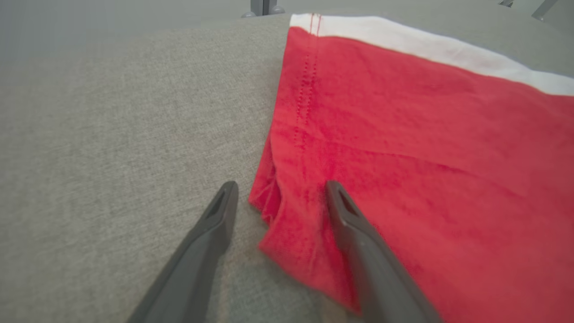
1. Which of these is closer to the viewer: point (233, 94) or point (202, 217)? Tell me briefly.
Point (202, 217), I think.
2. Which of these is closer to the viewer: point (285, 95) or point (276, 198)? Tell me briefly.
Point (276, 198), I think.
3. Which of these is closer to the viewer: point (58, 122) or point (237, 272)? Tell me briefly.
Point (237, 272), I think.
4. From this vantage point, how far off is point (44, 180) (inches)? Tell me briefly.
Depth: 3.6 inches.
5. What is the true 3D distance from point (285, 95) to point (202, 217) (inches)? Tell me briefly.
I get 3.2 inches.
